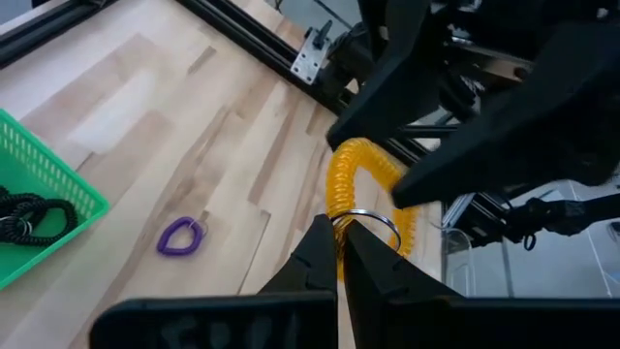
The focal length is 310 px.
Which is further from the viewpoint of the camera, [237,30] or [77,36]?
[237,30]

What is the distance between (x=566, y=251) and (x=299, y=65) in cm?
283.2

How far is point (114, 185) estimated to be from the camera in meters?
0.366

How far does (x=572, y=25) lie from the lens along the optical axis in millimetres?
94

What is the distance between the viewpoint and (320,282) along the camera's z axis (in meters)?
0.063

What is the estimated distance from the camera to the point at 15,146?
1.013 feet

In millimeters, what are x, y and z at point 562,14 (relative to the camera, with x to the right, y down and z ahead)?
(94, -62, 117)

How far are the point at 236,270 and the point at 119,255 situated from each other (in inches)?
5.23

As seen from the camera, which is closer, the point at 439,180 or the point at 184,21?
the point at 439,180

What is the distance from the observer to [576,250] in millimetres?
2399

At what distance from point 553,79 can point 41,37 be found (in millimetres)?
529

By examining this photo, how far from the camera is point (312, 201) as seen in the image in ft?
1.700

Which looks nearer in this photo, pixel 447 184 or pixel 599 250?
pixel 447 184

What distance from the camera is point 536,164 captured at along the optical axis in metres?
0.114

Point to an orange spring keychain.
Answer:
[360,179]

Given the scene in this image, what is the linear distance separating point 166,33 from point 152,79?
0.349 feet

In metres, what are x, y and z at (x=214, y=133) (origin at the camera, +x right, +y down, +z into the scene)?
(-0.148, -0.067, 0.474)

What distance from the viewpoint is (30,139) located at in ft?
0.956
